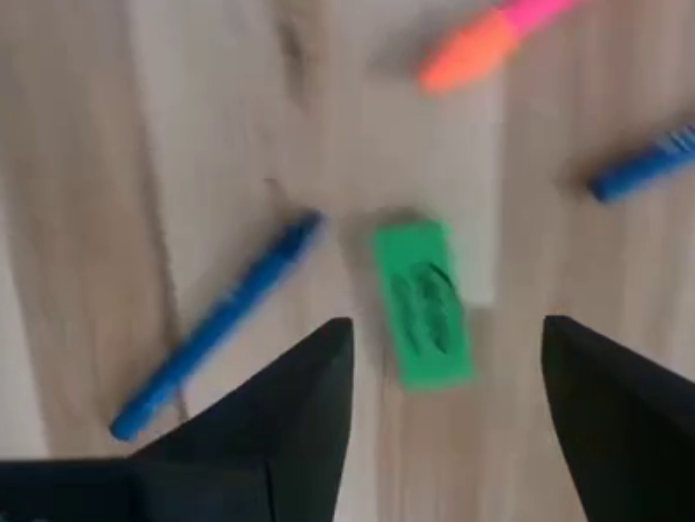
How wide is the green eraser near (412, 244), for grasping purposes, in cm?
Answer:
2.0 centimeters
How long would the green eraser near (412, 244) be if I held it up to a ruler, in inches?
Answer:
1.9 inches
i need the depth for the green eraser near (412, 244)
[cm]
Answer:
15.2 centimeters
